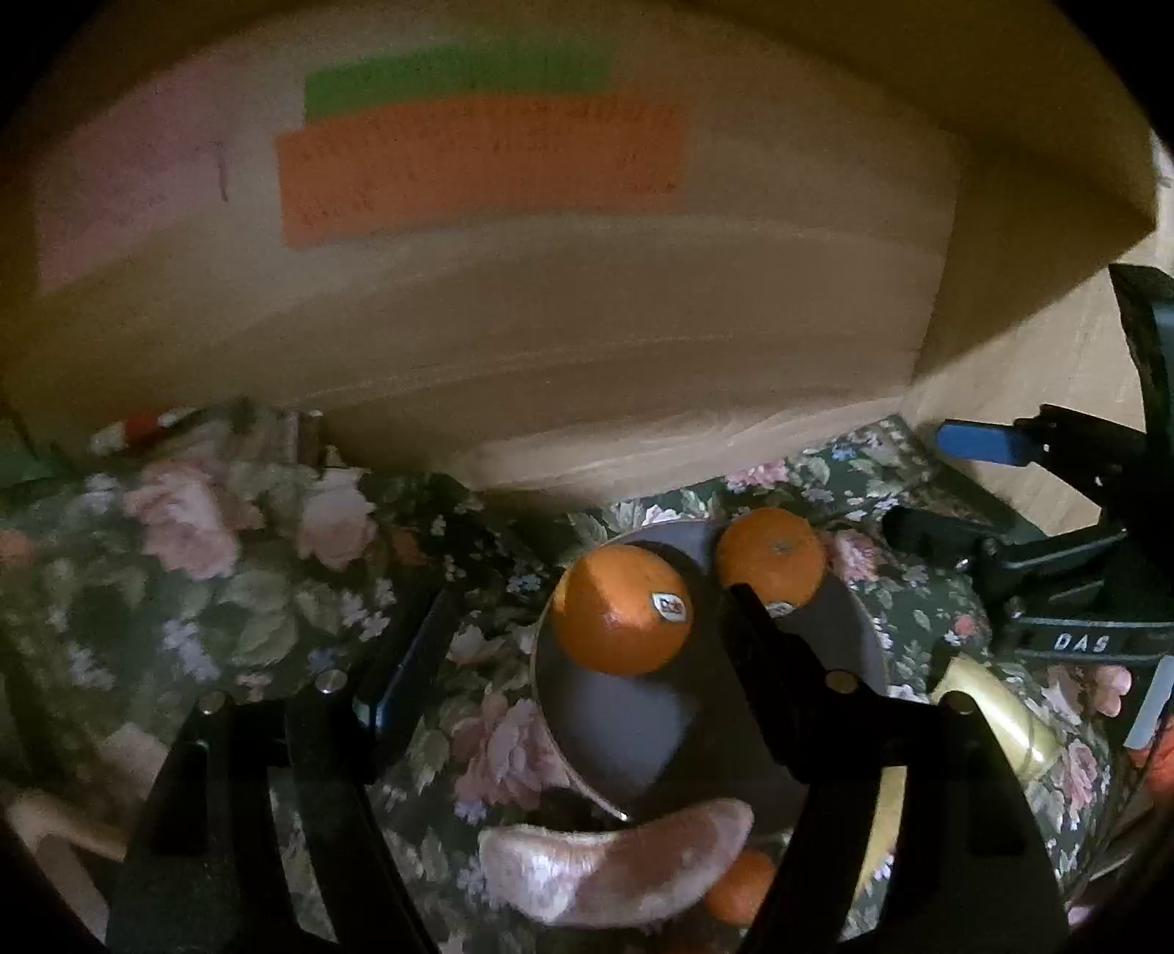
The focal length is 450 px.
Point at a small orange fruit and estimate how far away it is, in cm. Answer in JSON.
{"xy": [621, 610], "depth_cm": 18.7}
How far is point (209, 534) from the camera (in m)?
0.119
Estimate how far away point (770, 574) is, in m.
0.217
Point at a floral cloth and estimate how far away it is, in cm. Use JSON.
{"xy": [226, 564], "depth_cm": 12.4}
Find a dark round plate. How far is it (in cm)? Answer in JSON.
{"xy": [666, 740], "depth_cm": 18.7}
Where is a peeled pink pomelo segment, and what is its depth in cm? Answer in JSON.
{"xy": [536, 859], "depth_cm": 12.6}
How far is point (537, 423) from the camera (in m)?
0.276
